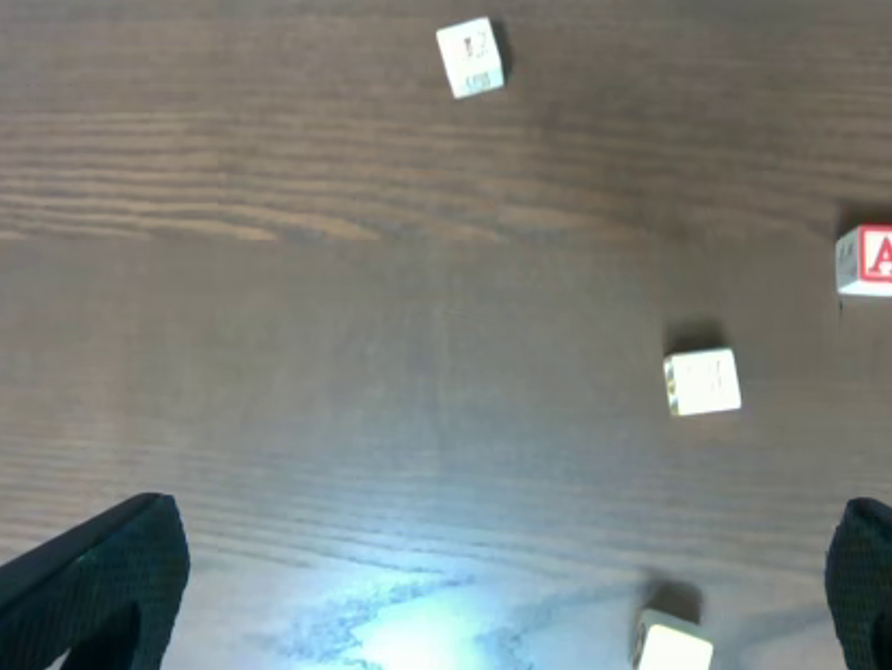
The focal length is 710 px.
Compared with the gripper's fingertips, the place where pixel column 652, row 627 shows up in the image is lower.
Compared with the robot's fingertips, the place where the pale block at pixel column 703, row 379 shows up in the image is higher.
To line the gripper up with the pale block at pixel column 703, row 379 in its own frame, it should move 101 millimeters to the right and 123 millimeters down.
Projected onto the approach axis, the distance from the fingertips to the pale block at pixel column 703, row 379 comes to 222 millimeters.
